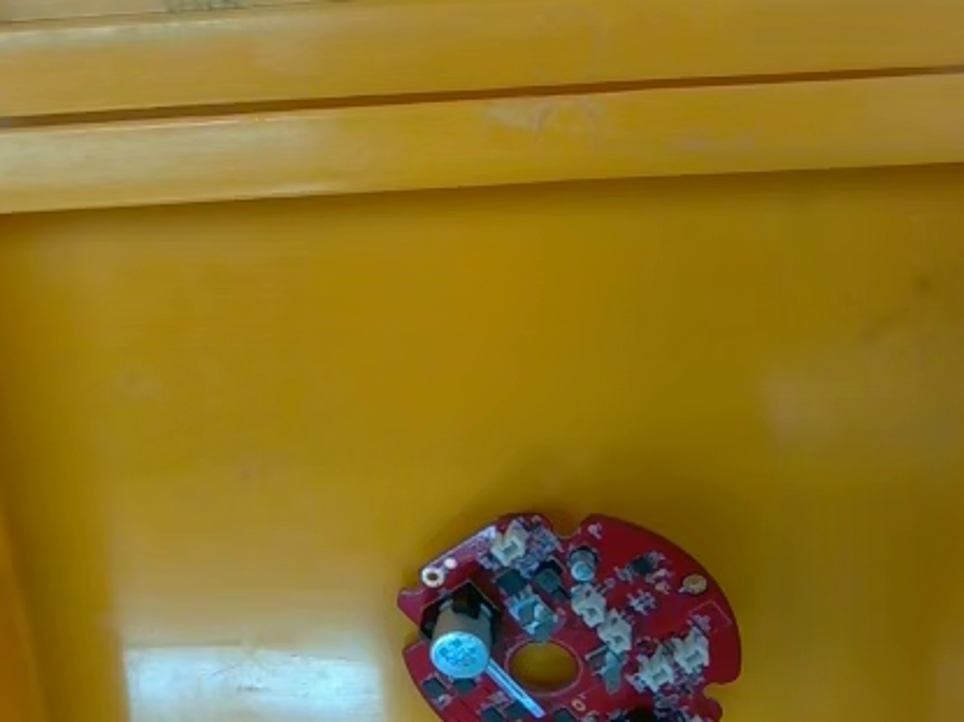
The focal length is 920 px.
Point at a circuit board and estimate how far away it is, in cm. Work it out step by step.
Pixel: (572, 646)
Edge pixels: (416, 686), (725, 601)
Span in the image = sqrt((725 - 416)**2 + (686 - 601)**2) = 320 px
Actual span ~ 9.0 cm
Depth = focal length * actual span / span in the image = 920 * 9.0 / 320 = 25.9 cm
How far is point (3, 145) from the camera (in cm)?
16.2
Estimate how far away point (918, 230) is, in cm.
22.4
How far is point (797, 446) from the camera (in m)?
0.242
